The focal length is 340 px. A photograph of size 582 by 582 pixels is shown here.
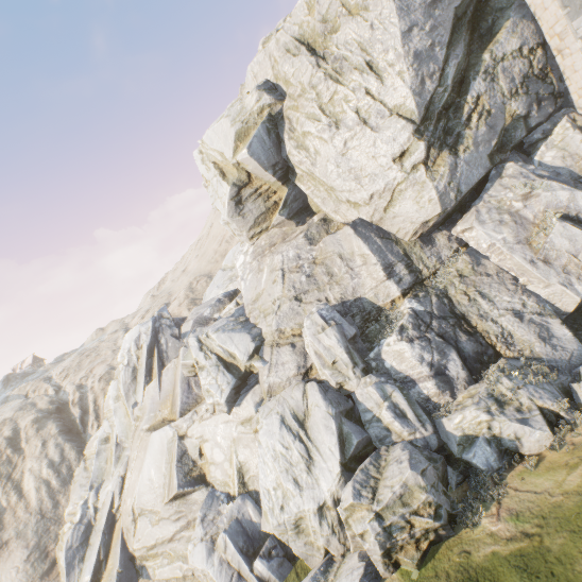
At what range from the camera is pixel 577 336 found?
45.7ft

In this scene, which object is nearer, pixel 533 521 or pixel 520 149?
pixel 533 521

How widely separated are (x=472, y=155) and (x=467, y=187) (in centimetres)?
146

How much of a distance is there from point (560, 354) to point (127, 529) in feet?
75.1

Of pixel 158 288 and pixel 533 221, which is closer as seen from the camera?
pixel 533 221

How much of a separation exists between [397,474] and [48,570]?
2157 cm

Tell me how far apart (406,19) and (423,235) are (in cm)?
968

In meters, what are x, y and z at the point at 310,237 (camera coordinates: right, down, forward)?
(1.21, -3.25, 20.90)

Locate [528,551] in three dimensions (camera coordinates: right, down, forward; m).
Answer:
(6.14, 6.75, 8.48)

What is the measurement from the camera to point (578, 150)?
15.7 meters

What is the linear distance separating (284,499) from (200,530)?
17.3 feet

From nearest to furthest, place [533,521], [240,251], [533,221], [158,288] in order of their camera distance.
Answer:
[533,521] < [533,221] < [240,251] < [158,288]

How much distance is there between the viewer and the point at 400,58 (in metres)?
15.6

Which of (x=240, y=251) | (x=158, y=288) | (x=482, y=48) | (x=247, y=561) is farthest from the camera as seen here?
(x=158, y=288)

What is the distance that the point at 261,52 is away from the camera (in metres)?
21.3

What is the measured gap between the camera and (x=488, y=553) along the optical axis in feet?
29.8

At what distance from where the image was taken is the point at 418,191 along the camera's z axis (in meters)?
16.6

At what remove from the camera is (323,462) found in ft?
43.7

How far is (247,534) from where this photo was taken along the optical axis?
14612 millimetres

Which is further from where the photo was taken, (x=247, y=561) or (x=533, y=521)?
(x=247, y=561)

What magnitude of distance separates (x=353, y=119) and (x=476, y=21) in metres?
7.48

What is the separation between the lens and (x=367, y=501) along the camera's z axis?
1087 centimetres

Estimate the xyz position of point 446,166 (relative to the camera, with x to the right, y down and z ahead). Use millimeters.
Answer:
(7314, -5840, 16013)
